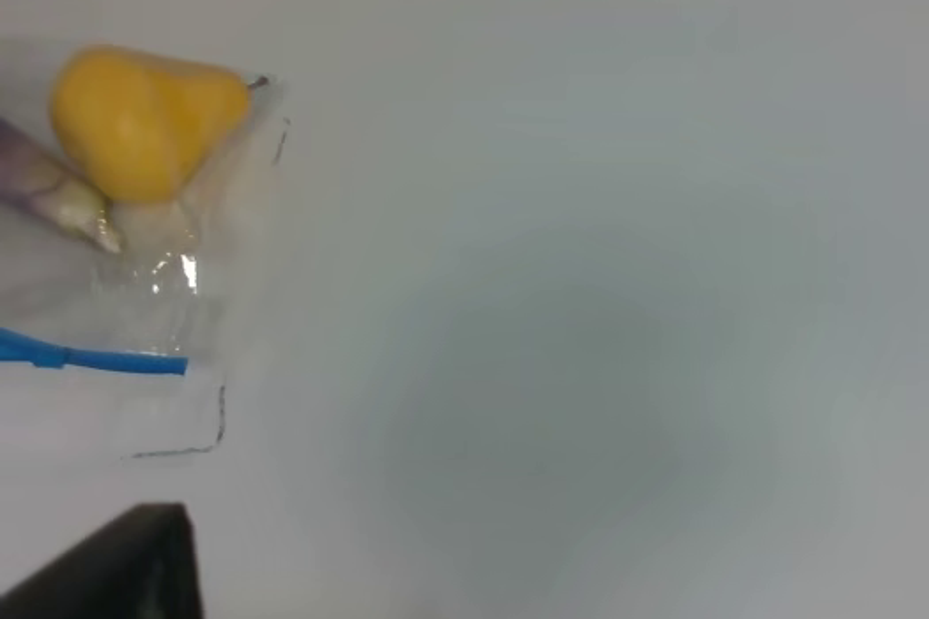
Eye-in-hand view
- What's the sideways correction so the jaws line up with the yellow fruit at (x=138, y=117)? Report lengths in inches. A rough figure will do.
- About 7 inches left, I think.
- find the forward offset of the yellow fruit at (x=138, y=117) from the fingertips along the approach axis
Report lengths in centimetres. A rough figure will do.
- About 40 centimetres.
